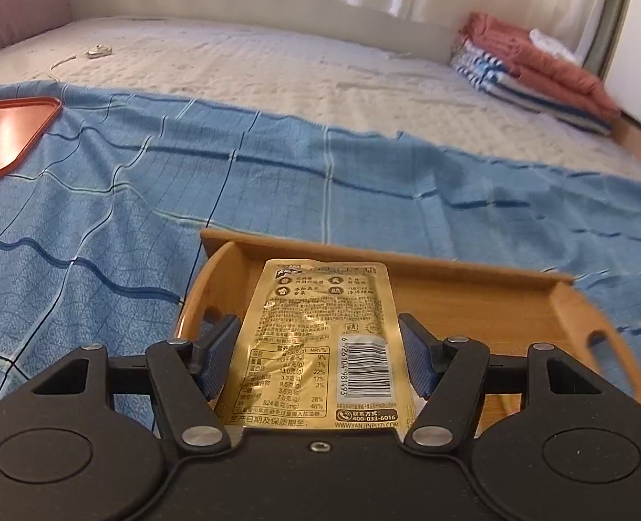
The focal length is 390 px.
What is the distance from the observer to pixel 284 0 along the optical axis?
1160 millimetres

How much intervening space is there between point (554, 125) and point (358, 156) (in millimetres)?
876

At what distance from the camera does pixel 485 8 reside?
46.96 inches

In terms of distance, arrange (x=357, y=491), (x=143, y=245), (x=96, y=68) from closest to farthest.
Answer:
(x=357, y=491), (x=143, y=245), (x=96, y=68)

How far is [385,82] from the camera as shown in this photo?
2.933 feet

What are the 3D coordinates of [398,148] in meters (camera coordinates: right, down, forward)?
(0.097, -0.138, 0.467)

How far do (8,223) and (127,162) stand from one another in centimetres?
15.1

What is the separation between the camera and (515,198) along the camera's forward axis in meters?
0.45

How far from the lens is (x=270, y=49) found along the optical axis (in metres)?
0.95

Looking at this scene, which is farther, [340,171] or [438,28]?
[438,28]

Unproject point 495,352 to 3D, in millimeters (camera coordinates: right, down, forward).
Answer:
(139, 76, 287)

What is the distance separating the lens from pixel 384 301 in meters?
0.16

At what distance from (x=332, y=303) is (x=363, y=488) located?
0.11 m

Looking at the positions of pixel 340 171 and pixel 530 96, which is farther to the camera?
pixel 530 96

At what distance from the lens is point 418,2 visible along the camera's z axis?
114.3 centimetres

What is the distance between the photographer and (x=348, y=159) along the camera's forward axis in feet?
1.52

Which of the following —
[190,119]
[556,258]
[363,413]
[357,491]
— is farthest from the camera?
[190,119]

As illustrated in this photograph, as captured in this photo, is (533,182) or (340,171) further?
(533,182)

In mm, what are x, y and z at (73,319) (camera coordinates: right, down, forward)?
(-165, 43, 225)

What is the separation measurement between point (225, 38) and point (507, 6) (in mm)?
1097

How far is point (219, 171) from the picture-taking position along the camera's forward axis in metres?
0.40

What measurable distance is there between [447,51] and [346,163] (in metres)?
1.18

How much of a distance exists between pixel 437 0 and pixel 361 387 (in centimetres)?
148.5
